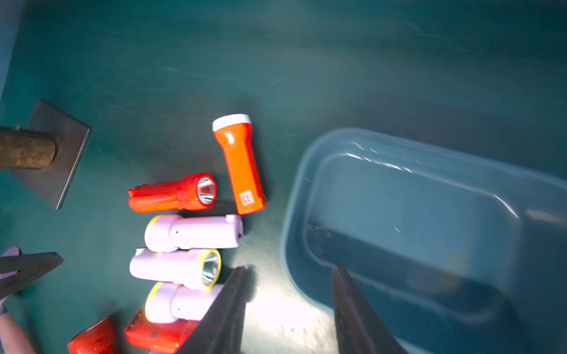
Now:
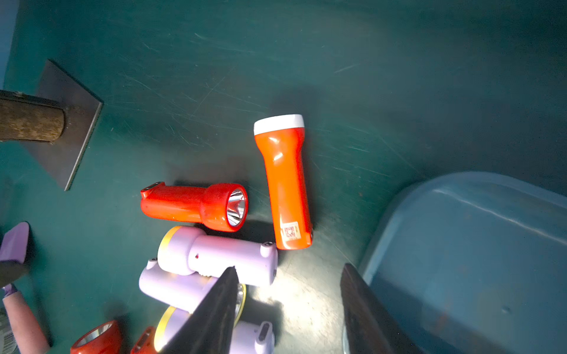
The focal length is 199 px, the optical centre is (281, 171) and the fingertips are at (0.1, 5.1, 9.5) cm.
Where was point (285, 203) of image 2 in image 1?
[241, 178]
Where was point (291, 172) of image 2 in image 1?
[243, 154]
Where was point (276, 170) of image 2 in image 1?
[231, 153]
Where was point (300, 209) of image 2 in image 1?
[253, 181]
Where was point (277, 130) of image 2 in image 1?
[229, 125]
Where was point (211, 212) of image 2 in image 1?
[186, 195]
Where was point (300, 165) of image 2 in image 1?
[250, 150]
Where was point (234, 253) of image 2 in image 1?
[207, 224]
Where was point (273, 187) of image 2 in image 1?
[231, 168]
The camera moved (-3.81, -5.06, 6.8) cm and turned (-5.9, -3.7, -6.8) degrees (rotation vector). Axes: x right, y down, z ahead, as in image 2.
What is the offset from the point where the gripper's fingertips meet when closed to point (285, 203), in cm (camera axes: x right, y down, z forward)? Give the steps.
Same point in image 1: (241, 178)
Lens distortion: small
With the camera's turn undone = (241, 178) rotated by (5.9, 3.7, 6.8) degrees = (255, 154)
Shift in y = 154 - 203 = -49 px
Pixels from centre = 154 - 171 = -17 px
Depth = (focal length × move down - pixels from centre × move ahead) / shift = (199 × (-5.06) - (-17) × 6.8) / (-49) = (-1006.94 - (-115.6)) / (-49) = -891.34 / (-49) = 18.2 cm
Right of the camera ≈ 0.4 cm
Down from the camera ≈ 2.7 cm
Offset = (right, down, depth) - fingertips = (0.4, 2.7, 18.2) - (0.1, 5.1, 9.5) = (0.3, -2.4, 8.7) cm
Would closing now pinch that exact spot? no
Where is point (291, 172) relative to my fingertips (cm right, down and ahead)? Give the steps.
Same point in image 1: (243, 154)
Lens distortion: small
With the camera's turn undone = (243, 154) rotated by (5.9, 3.7, 6.8) degrees = (259, 130)
Shift in y = 130 - 172 = -42 px
Pixels from centre = 130 - 171 = -41 px
Depth = (focal length × move down - pixels from centre × move ahead) / shift = (199 × (-5.06) - (-41) × 6.8) / (-42) = (-1006.94 - (-278.8)) / (-42) = -728.14 / (-42) = 17.3 cm
Right of the camera = (x - centre x) × depth / focal length = (291 - 281) × 17.3 / 199 = 0.9 cm
Down from the camera = (y - centre y) × depth / focal length = (172 - 171) × 17.3 / 199 = 0.1 cm
Offset = (right, down, depth) - fingertips = (0.9, 0.1, 17.3) - (0.1, 5.1, 9.5) = (0.8, -5.0, 7.8) cm
Would closing now pinch that exact spot? no
